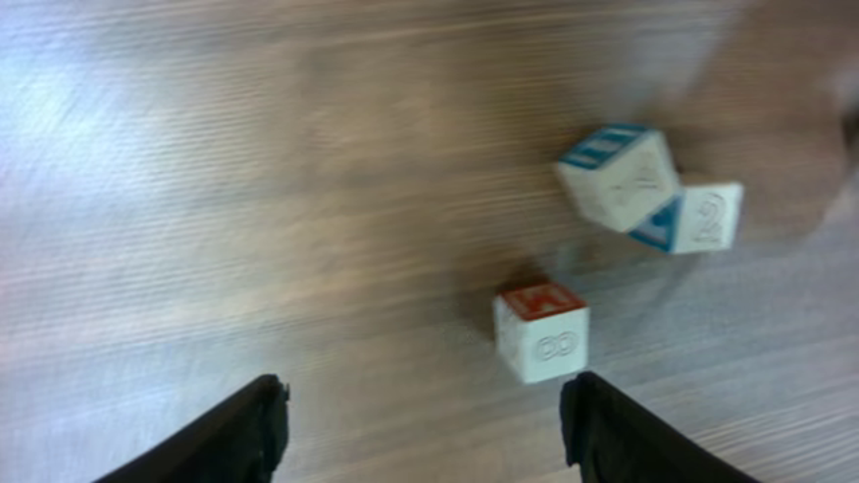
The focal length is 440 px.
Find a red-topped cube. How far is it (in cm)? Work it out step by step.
Pixel: (540, 329)
Edges: (531, 284), (555, 377)
Apparent size = sqrt((555 - 531)^2 + (377 - 284)^2) = 96 px
Physical size ≈ 4.2 cm
Distance = focal length * physical size / apparent size = 440 * 4.2 / 96 = 19.2 cm
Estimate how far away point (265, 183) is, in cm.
16.0
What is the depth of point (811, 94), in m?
0.209
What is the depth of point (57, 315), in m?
0.157
